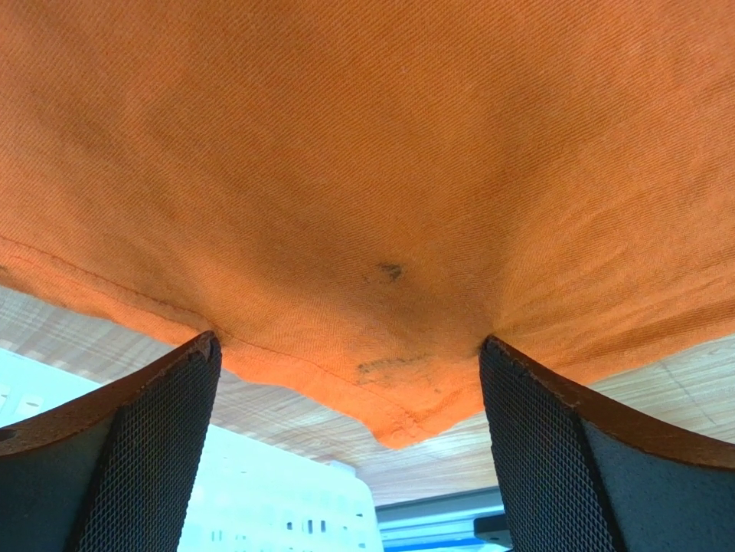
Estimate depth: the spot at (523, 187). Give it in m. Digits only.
0.101
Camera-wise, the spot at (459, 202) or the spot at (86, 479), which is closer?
spot at (86, 479)
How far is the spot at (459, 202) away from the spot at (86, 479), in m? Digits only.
0.083
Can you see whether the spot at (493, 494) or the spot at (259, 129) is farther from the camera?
spot at (493, 494)
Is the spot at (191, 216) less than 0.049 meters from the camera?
no
